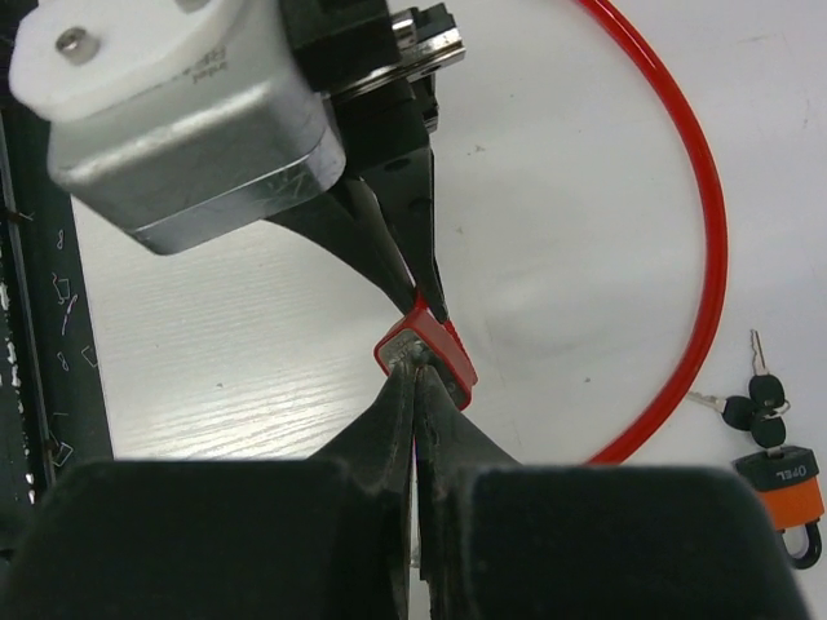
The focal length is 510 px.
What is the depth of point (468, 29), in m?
0.362
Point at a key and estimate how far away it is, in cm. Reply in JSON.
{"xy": [737, 410], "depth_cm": 33.1}
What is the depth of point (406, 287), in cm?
20.8
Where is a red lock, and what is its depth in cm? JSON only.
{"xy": [418, 335], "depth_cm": 15.9}
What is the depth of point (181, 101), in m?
0.071
